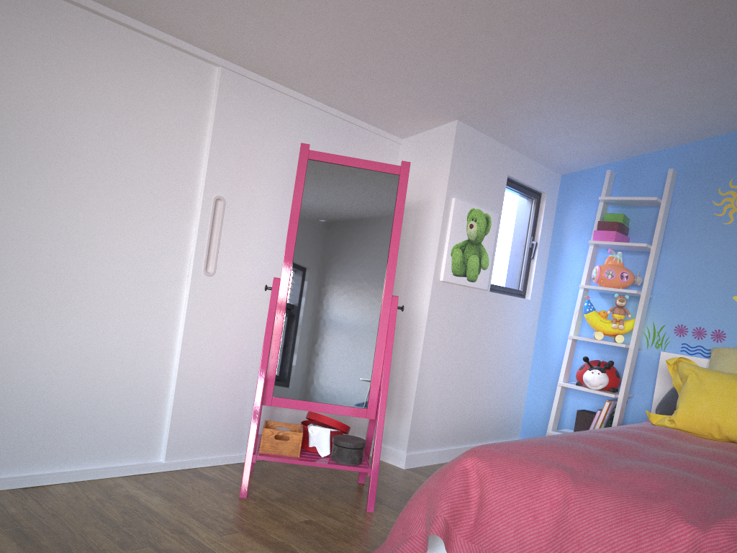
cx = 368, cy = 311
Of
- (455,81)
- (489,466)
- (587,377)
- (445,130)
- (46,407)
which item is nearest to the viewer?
(489,466)

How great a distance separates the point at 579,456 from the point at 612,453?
234 millimetres

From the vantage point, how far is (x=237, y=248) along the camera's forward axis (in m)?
2.86

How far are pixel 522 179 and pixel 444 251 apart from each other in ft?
2.84

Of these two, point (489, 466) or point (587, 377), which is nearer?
point (489, 466)

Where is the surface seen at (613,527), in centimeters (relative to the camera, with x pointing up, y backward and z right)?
(-58, -171, 66)

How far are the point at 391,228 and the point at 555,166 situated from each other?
5.69 ft

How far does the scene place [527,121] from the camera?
3.34 meters

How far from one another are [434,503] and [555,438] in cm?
65

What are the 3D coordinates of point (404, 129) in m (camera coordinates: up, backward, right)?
(0.97, -3.42, 0.20)

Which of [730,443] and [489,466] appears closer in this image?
[489,466]

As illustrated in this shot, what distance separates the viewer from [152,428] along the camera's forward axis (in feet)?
8.80

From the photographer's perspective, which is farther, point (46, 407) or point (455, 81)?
point (455, 81)

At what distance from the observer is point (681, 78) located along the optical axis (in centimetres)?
291

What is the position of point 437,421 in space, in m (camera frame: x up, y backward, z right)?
(-0.61, -3.53, 0.38)

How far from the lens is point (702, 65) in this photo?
2798 mm

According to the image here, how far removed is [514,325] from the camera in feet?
13.2

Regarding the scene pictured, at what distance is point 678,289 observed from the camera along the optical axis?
3.66m

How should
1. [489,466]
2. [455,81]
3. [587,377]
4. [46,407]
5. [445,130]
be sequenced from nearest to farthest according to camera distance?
1. [489,466]
2. [46,407]
3. [455,81]
4. [445,130]
5. [587,377]

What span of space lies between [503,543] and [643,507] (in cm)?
40

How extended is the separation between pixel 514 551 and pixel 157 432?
1.59m

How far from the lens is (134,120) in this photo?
2.46 metres

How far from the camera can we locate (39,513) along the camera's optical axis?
6.91 ft
